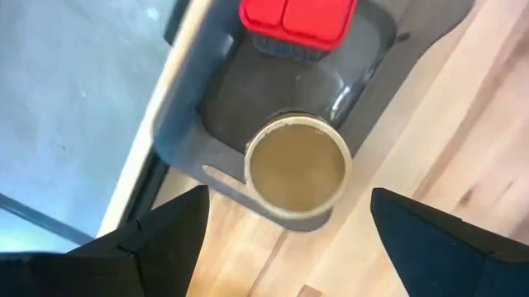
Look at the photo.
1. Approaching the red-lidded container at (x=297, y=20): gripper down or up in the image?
up
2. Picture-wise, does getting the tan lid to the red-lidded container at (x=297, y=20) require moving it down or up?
up
